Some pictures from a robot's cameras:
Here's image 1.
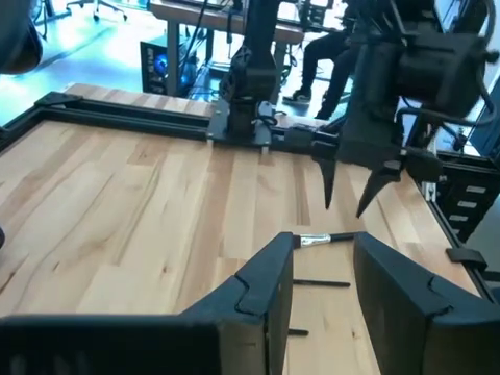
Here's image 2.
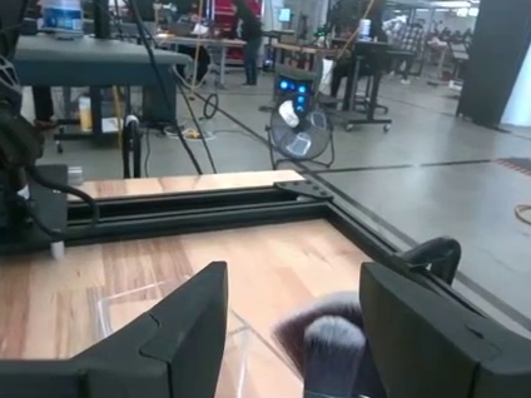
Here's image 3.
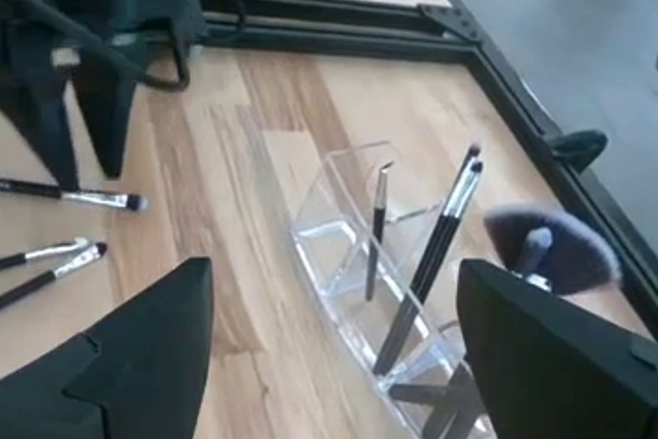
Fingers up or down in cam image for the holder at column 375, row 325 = down
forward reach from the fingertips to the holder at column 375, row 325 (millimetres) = 233
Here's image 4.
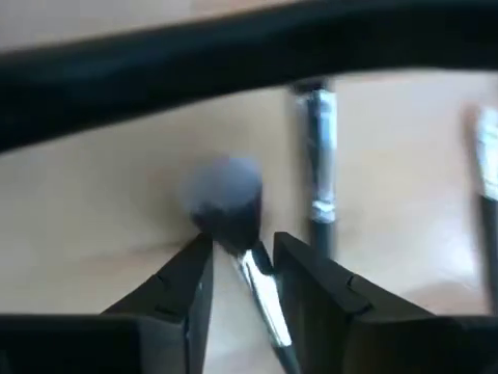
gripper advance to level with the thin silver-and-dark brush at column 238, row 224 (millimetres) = 13
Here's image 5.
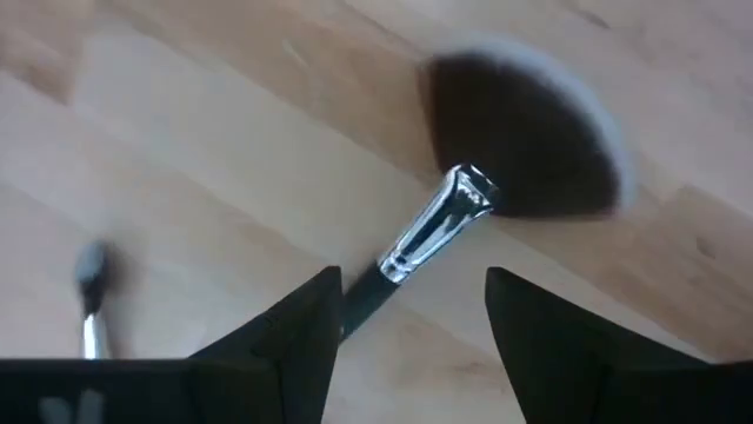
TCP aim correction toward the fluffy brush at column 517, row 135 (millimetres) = right: 34 and up: 36
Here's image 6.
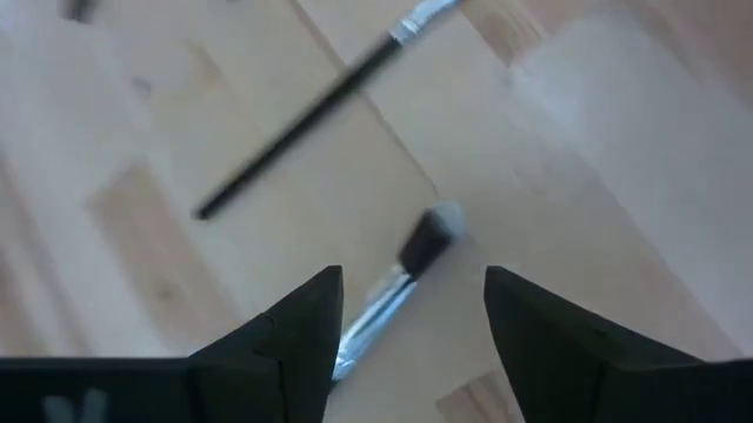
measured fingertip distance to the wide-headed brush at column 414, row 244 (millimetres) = 26
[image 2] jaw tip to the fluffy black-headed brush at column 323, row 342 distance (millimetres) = 47
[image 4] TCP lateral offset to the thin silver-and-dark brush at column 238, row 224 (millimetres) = left: 2
